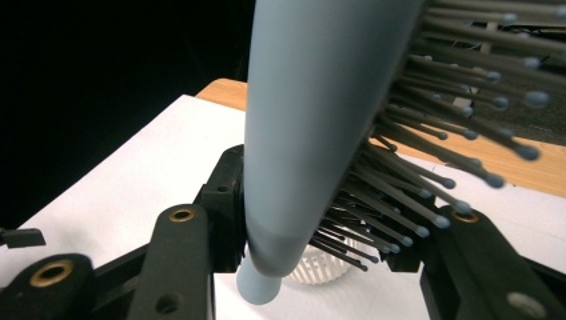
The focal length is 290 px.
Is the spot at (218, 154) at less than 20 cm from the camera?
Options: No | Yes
No
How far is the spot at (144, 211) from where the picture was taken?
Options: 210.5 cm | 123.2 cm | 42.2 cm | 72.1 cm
42.2 cm
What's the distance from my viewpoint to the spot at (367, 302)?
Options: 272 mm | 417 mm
272 mm
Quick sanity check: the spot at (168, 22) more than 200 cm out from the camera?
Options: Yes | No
No
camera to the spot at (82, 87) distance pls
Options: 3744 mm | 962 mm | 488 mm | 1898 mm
962 mm
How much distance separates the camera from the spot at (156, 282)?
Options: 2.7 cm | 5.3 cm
5.3 cm
